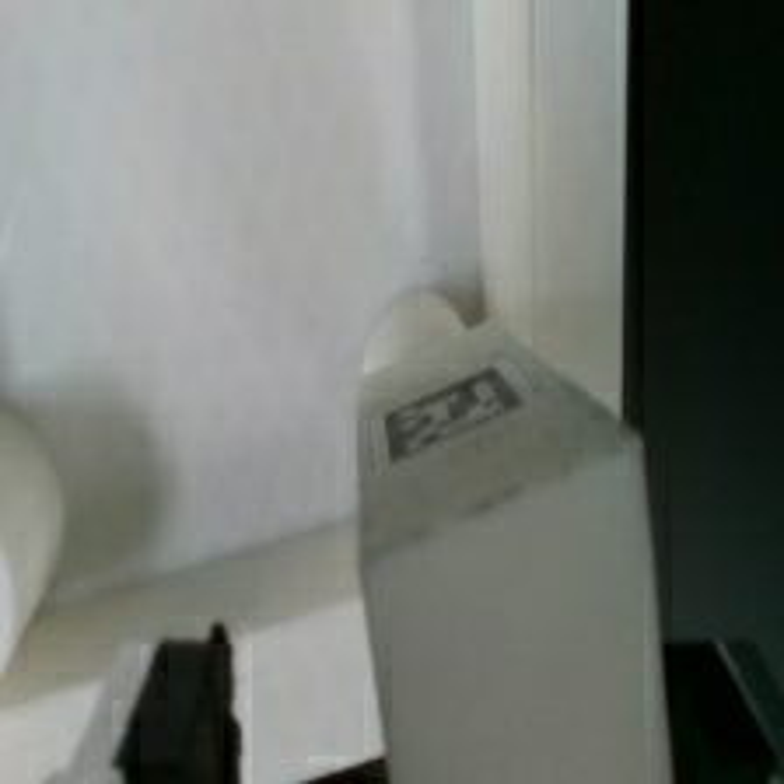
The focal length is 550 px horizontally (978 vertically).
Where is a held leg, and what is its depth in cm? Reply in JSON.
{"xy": [491, 526], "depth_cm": 6.9}
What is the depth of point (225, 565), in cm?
15.2
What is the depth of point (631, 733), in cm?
7.5
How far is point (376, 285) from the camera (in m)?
0.146
